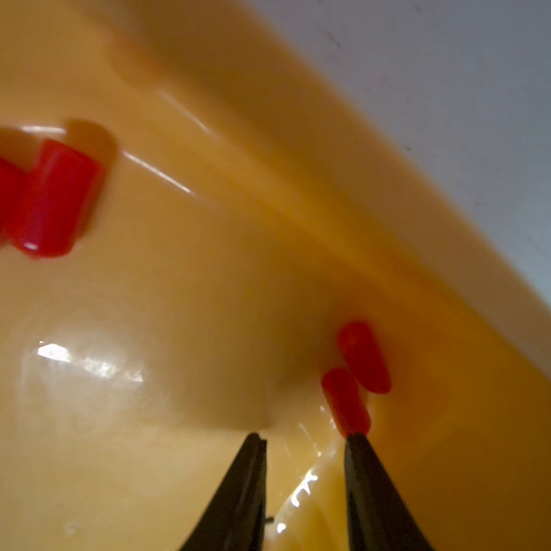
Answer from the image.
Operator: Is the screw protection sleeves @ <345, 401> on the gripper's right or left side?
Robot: right
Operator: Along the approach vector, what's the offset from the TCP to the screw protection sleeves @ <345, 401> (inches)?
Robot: Something like 0.4 in.
